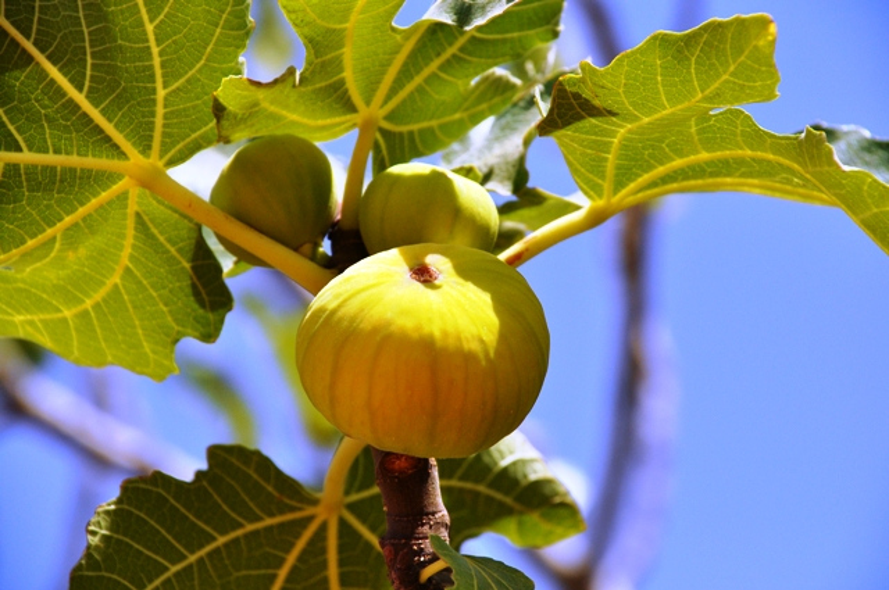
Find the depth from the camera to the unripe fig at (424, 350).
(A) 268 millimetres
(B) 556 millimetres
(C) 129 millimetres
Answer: A
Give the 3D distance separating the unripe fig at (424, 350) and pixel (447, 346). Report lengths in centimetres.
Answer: 0.5 centimetres
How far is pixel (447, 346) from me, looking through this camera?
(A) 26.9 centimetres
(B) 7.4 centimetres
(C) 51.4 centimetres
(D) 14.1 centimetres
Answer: A
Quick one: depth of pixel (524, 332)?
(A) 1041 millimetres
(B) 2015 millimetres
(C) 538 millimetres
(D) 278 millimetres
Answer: D
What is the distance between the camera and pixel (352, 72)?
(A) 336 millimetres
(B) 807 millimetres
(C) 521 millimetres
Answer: A
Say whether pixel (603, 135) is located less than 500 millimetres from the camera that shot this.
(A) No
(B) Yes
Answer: B
